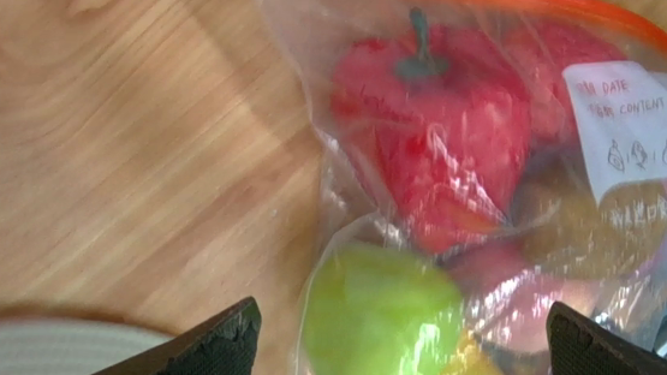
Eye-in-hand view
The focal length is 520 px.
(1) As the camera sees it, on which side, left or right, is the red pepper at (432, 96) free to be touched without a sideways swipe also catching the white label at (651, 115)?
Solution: Left
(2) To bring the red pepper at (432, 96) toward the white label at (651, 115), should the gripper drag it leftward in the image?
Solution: No
